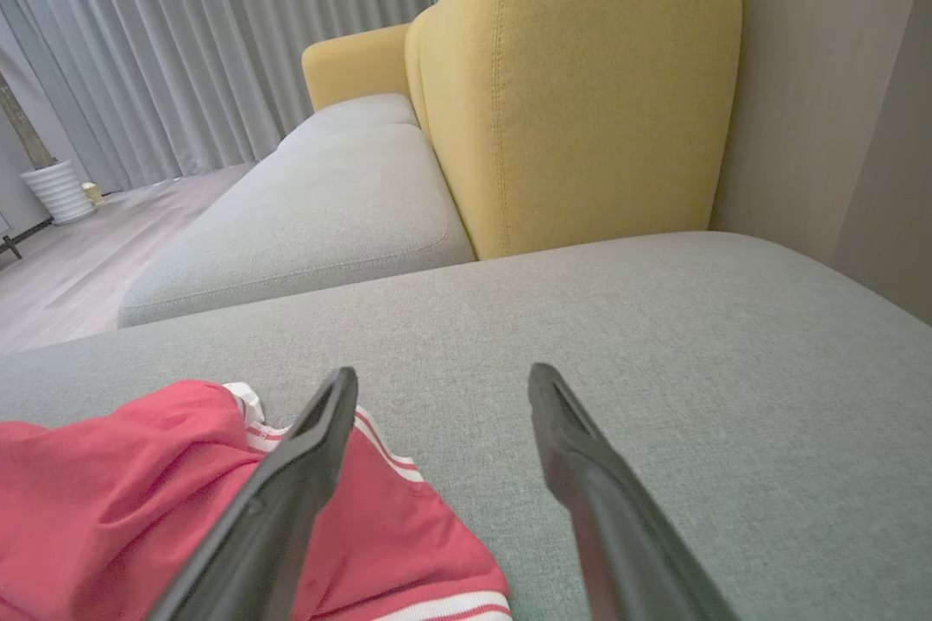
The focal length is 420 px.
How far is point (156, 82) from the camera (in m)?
3.19
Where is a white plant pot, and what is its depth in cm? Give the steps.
Position in the image: (53, 184)
Opposite edges: (41, 201), (80, 182)
Size in pixels = √((80 − 41)² + (201 − 182)²) = 43 px
Real size ≈ 27.8 cm
Depth = focal length × real size / size in pixels = 420 × 27.8 / 43 = 271.5 cm
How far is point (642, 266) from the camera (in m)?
0.39
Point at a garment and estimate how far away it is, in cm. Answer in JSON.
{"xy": [46, 520], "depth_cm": 18.8}
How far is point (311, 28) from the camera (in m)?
3.10
